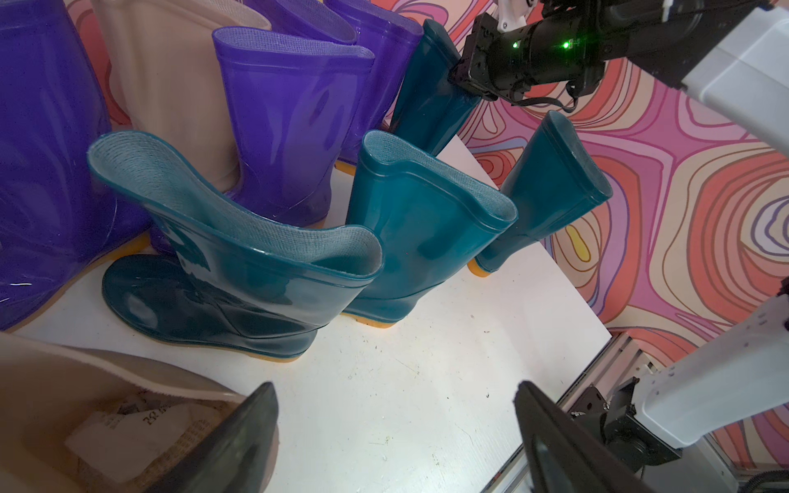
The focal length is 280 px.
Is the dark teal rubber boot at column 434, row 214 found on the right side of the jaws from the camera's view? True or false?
True.
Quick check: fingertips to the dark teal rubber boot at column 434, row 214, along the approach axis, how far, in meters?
0.19 meters.
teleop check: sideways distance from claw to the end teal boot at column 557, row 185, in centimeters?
Right: 23 centimeters.
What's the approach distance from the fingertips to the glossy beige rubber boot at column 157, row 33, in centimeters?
27 centimeters.
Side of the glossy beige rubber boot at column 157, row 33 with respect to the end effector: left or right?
Left.
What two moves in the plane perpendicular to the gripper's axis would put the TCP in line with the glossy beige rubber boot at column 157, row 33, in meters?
Left: 0.23 meters / up: 0.14 meters.
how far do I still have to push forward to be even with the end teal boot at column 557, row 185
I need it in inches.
13 inches.
